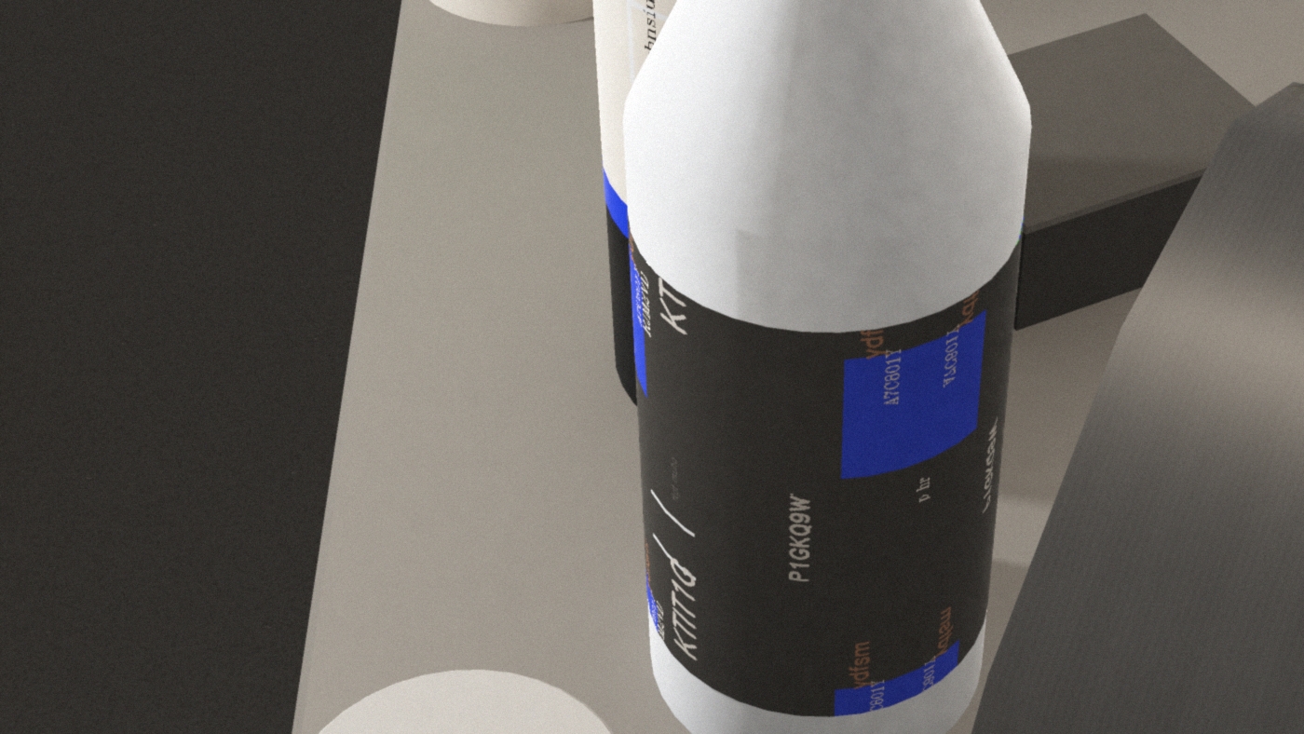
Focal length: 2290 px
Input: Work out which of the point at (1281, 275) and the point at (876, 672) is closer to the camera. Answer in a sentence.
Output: Of the point at (1281, 275) and the point at (876, 672), the camera is closer to the point at (1281, 275).
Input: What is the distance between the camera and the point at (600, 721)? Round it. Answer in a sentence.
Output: In camera coordinates, the point at (600, 721) has a depth of 30 cm.
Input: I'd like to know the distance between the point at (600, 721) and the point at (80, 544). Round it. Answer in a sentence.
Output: Taking depth into account, the point at (600, 721) and the point at (80, 544) are 139 cm apart.
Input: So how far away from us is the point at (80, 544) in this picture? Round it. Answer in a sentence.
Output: The estimated depth of the point at (80, 544) from the camera is 163 cm.
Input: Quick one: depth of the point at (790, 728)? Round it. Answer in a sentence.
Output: From the lens, the point at (790, 728) is about 35 cm away.
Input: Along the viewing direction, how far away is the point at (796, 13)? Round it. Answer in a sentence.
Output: The z-distance from the camera to the point at (796, 13) is 28 cm.
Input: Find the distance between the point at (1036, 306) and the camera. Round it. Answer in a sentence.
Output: Measured from the camera, the point at (1036, 306) is 44 cm away.
